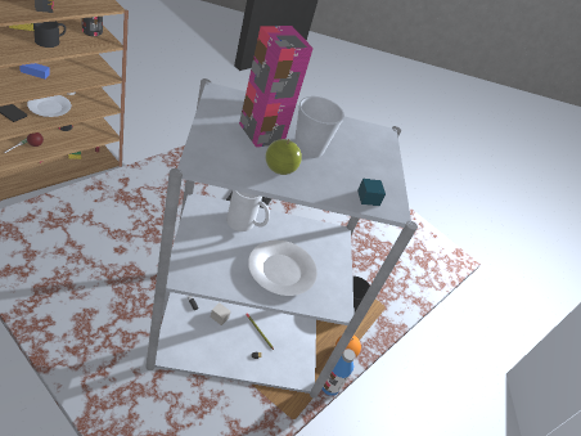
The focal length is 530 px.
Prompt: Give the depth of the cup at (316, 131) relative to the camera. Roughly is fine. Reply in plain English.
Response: 962 mm.

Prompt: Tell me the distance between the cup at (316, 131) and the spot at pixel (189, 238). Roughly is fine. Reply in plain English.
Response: About 433 mm apart.

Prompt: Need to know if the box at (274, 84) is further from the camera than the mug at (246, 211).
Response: No.

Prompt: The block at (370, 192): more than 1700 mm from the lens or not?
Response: No.

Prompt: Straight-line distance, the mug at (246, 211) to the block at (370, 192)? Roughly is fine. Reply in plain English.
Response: Estimated: 383 mm.

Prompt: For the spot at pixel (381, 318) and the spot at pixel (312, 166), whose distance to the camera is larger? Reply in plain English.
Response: My answer is the spot at pixel (381, 318).

